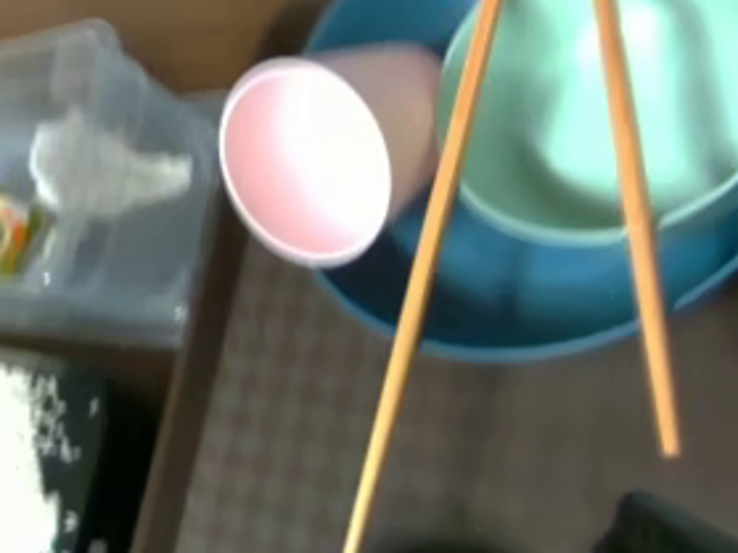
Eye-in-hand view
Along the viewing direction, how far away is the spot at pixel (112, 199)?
46.8 cm
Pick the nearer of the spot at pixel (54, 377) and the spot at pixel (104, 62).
the spot at pixel (104, 62)
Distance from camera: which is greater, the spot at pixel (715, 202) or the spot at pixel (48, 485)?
the spot at pixel (48, 485)
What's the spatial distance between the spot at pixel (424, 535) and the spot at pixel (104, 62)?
25.2 cm
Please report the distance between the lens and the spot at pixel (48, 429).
46.4 cm
